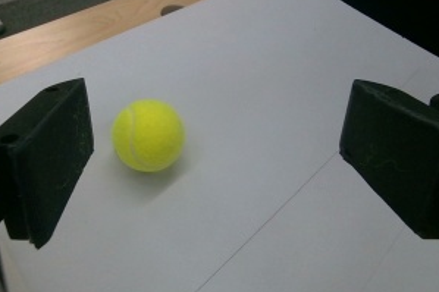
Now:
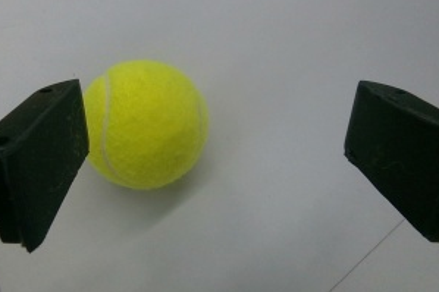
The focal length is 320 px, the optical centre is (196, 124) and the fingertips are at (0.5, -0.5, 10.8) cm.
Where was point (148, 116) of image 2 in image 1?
[154, 124]
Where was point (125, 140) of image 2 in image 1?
[143, 137]
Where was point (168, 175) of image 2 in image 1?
[166, 157]
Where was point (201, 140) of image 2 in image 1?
[182, 140]
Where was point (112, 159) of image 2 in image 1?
[135, 148]
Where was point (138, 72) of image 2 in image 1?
[147, 103]
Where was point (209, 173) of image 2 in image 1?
[187, 167]
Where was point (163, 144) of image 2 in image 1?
[163, 139]
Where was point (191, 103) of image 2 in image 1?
[176, 120]
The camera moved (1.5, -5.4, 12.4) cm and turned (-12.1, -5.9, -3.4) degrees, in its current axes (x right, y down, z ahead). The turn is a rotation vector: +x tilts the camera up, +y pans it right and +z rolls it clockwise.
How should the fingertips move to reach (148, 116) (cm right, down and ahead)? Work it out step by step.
Match in image 1: (154, 124)
Lens distortion: small
With the camera's turn undone = (154, 124) rotated by (12.1, 5.9, 3.4) degrees = (189, 54)
Shift in y = 54 - 116 = -62 px
Pixels from centre = 54 - 124 = -70 px
Depth = (focal length * move down - pixels from centre * move ahead) / shift = (320 * (-5.4) - (-70) * 12.4) / (-62) = (-1728 - (-868)) / (-62) = -860 / (-62) = 13.9 cm
Right of the camera = (x - centre x) * depth / focal length = (148 - 196) * 13.9 / 320 = -2.1 cm
Down from the camera = (y - centre y) * depth / focal length = (116 - 124) * 13.9 / 320 = -0.3 cm
From the fingertips = (right, down, depth) - fingertips = (-2.1, -0.3, 13.9) - (0.5, -0.5, 10.8) = (-2.6, 0.2, 3.1) cm
Between the fingers? no
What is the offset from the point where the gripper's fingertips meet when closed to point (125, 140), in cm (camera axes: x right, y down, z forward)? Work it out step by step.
Match in image 1: (143, 137)
Lens distortion: small
With the camera's turn undone = (143, 137) rotated by (12.1, 5.9, 3.4) degrees = (177, 67)
Shift in y = 67 - 140 = -73 px
Pixels from centre = 67 - 124 = -57 px
Depth = (focal length * move down - pixels from centre * move ahead) / shift = (320 * (-5.4) - (-57) * 12.4) / (-73) = (-1728 - (-706.8)) / (-73) = -1021.2 / (-73) = 14.0 cm
Right of the camera = (x - centre x) * depth / focal length = (125 - 196) * 14.0 / 320 = -3.1 cm
Down from the camera = (y - centre y) * depth / focal length = (140 - 124) * 14.0 / 320 = 0.7 cm
From the fingertips = (right, down, depth) - fingertips = (-3.1, 0.7, 14.0) - (0.5, -0.5, 10.8) = (-3.6, 1.2, 3.2) cm
Between the fingers? no
